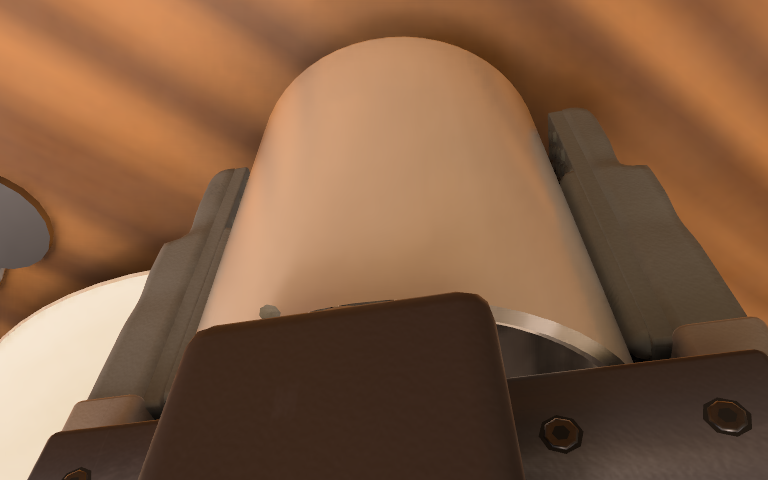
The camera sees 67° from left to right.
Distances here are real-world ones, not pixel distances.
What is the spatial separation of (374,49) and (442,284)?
7.3 centimetres

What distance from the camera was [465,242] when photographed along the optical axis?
0.078 metres

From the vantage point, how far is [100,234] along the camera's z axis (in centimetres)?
20.3

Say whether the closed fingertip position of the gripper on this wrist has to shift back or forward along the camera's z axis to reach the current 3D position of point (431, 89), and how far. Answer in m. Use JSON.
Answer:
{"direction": "back", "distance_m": 0.046}

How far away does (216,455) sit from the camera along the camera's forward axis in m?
0.047

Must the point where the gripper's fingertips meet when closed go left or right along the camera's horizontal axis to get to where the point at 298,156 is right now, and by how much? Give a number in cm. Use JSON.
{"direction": "left", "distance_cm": 2.0}

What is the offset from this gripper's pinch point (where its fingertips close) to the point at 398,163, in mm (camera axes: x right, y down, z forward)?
(-3, 3, -66)

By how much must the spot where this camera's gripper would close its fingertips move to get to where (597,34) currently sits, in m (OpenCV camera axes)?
(0.053, -0.041, 0.001)

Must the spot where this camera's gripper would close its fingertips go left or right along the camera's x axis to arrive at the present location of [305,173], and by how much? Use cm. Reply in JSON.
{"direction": "left", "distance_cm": 1.8}

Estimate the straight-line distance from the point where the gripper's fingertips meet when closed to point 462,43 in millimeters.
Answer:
43

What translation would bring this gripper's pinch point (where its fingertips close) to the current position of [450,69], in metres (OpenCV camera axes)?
(0.009, -0.020, -0.037)

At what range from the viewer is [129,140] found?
180 mm

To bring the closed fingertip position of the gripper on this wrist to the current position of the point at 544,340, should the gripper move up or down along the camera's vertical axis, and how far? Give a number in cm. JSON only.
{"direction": "down", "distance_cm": 3.7}

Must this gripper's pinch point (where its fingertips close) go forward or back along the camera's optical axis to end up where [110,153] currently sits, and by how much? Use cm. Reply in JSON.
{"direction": "forward", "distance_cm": 2.5}

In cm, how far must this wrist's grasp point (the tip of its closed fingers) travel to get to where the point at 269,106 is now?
4.8

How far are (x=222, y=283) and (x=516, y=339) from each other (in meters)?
0.075

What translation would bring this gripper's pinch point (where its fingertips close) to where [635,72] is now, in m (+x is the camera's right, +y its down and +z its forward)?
(0.066, -0.032, 0.008)

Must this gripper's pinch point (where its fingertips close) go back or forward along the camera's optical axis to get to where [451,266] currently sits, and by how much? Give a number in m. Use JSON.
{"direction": "back", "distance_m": 0.083}

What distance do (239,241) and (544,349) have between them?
0.233ft

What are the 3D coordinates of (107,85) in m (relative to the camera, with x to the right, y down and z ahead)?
(-0.080, -0.045, 0.169)
